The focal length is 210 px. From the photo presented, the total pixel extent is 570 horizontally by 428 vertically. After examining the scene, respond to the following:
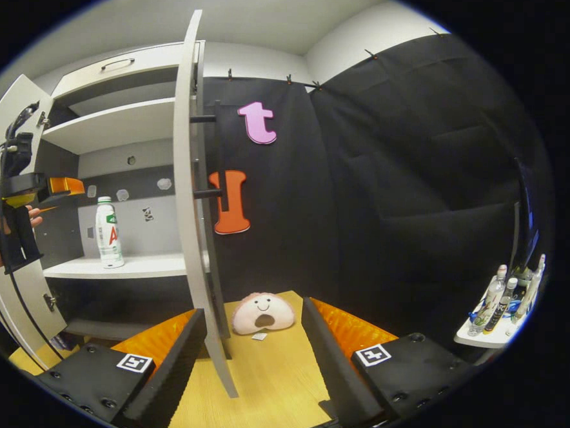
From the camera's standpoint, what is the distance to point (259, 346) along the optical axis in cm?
61.0

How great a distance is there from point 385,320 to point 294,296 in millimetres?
510

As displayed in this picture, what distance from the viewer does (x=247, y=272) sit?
0.896 metres

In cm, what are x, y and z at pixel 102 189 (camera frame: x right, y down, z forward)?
(-64.3, -10.9, 51.8)

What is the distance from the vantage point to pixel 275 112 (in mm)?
957

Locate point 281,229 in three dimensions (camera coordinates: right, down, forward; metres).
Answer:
(-0.015, 0.081, 0.949)

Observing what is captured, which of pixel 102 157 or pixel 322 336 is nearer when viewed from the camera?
pixel 322 336

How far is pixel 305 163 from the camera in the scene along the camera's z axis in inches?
39.47

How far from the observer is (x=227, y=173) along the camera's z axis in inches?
33.26

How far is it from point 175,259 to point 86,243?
1.384ft

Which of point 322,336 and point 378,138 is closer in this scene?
point 322,336

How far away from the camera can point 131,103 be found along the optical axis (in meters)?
0.459

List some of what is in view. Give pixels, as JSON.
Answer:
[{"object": "light wooden table", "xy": [271, 381]}]

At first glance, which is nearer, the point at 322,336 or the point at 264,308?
the point at 322,336

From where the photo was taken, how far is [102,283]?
0.498 meters

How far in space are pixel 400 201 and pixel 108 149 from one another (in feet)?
3.941

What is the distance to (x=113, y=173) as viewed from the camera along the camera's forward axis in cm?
53.6

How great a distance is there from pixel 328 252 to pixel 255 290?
43.4 centimetres
